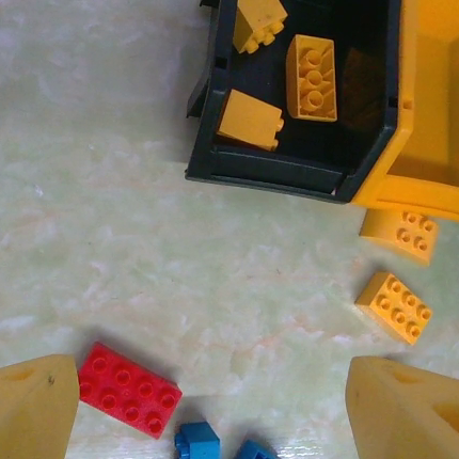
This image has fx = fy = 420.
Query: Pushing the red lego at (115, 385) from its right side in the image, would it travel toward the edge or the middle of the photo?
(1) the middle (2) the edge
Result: 2
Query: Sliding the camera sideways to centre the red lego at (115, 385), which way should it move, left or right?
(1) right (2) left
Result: 2
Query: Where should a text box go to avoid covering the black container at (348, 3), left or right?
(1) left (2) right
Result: 1
